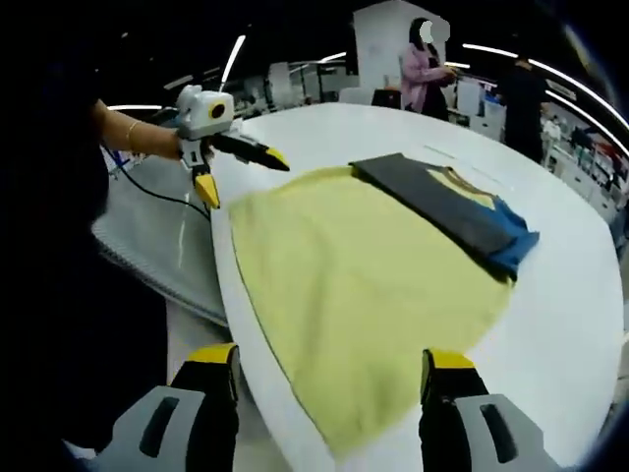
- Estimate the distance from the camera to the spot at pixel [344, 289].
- Approx. 19.7 cm.
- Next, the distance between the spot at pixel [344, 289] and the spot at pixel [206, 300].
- Approx. 14.6 cm.
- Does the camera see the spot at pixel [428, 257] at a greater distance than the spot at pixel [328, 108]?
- No.
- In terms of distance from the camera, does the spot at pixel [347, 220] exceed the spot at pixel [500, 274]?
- Yes.
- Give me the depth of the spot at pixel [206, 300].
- Approx. 19.4 cm.
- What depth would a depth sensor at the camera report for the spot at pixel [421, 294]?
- Approx. 18.3 cm.
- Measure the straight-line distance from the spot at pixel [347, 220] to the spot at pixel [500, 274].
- Approx. 21.0 cm.
